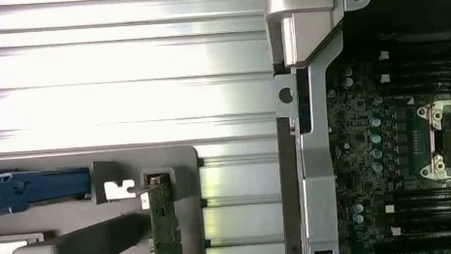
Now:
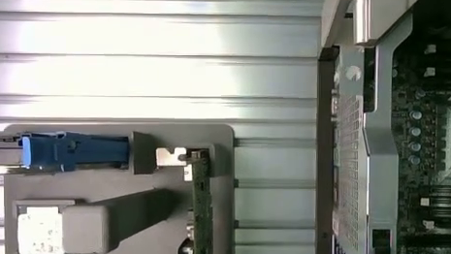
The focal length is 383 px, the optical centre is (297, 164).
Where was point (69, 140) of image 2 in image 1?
[16, 181]
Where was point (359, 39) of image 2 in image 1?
[288, 61]
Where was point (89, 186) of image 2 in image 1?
[59, 218]
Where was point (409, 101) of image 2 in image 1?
[368, 108]
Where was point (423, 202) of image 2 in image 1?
[388, 209]
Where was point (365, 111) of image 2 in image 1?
[302, 132]
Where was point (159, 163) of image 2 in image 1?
[108, 197]
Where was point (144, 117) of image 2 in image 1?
[107, 145]
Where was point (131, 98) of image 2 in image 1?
[93, 126]
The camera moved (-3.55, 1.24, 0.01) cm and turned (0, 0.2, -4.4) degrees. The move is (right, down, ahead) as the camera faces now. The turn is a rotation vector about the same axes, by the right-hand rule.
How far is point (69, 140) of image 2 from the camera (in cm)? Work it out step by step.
In image 1: (16, 181)
Lens distortion: small
With the camera's turn undone = (16, 181) rotated by (0, -0.2, 4.4) degrees = (13, 159)
Disparity in x = 13 − 69 = -56 px
Pixels from centre = 13 − 297 = -284 px
Depth = (focal length × move right − pixels from centre × move ahead) / disparity = (383 × (-3.55) − (-284) × 0.01) / (-56) = (-1359.65 − (-2.84)) / (-56) = -1356.81 / (-56) = 24.2 cm
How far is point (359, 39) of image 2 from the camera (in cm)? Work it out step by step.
In image 1: (288, 61)
Lens distortion: small
With the camera's turn undone = (288, 61) rotated by (0, -0.2, 4.4) degrees = (295, 61)
Disparity in x = 295 − 359 = -64 px
Pixels from centre = 295 − 297 = -2 px
Depth = (focal length × move right − pixels from centre × move ahead) / disparity = (383 × (-3.55) − (-2) × 0.01) / (-64) = (-1359.65 − (-0.02)) / (-64) = -1359.63 / (-64) = 21.2 cm
